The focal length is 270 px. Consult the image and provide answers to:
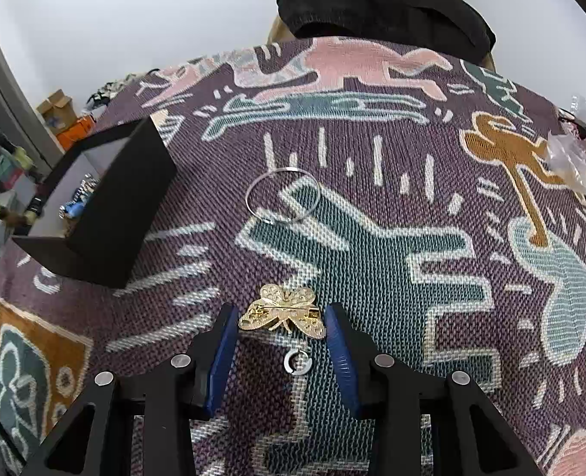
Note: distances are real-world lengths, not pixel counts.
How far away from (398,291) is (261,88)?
28.2 centimetres

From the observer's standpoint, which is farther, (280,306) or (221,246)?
(221,246)

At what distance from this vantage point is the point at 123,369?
0.118 metres

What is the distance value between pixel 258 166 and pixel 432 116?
18.7 cm

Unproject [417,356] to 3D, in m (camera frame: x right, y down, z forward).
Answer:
(0.062, 0.058, 0.111)

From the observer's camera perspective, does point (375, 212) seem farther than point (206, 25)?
No

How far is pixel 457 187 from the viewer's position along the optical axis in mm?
171

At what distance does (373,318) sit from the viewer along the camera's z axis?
0.414 feet

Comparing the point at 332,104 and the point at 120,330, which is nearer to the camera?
the point at 120,330

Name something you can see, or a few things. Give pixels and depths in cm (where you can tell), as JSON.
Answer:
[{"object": "gold butterfly brooch", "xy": [282, 313], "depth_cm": 13.1}, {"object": "thin wire hoop", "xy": [282, 195]}, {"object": "small silver ring", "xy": [297, 362]}, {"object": "purple patterned cloth", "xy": [361, 248], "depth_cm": 15.0}]

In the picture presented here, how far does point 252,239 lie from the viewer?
162mm

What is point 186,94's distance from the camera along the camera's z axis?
1.051ft

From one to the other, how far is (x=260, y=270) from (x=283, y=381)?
0.207 ft

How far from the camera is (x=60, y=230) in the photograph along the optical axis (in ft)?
0.549

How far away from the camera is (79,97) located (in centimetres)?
144.3

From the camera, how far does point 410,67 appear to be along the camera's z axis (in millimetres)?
282

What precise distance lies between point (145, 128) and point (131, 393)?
6.91 inches

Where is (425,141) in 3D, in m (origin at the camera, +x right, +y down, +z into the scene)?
(0.118, -0.086, 0.203)
